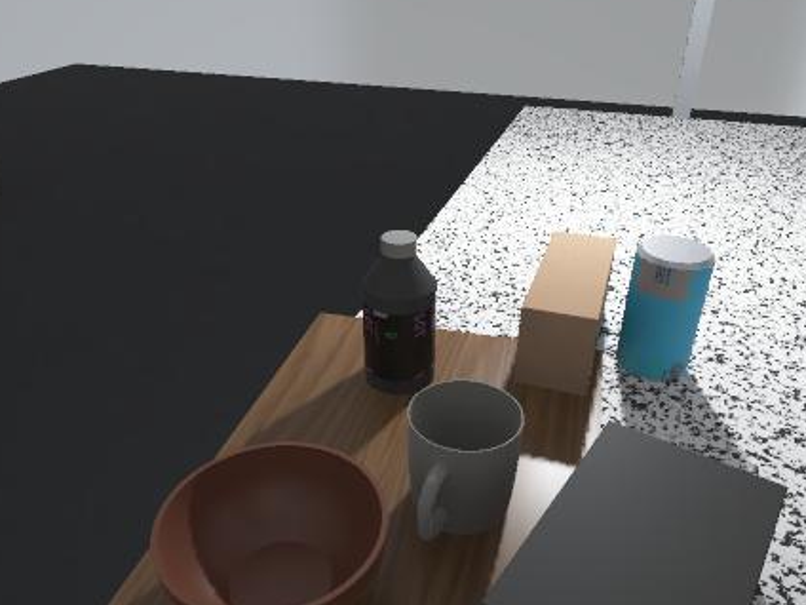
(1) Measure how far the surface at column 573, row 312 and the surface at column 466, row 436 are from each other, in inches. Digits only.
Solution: 5.8
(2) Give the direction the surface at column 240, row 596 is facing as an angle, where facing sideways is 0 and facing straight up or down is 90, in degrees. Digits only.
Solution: 89
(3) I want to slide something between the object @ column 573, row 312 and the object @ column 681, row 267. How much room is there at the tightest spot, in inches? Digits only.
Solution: 0.8
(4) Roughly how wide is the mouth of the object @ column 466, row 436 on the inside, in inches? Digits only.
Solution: 3.0
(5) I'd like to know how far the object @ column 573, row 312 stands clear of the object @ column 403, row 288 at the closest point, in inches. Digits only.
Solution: 2.9
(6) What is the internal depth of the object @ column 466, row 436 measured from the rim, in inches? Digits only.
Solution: 3.0
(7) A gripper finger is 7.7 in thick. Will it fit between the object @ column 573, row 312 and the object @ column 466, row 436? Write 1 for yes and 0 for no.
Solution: 0
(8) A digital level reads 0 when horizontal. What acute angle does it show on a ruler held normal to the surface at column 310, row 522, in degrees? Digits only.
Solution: 48
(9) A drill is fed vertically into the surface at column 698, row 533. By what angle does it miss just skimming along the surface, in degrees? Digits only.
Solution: 90
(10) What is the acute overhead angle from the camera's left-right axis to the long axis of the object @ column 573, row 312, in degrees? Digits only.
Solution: 70
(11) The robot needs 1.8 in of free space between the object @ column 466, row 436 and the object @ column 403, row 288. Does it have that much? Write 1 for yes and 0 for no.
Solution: 1
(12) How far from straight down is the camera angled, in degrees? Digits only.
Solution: 61
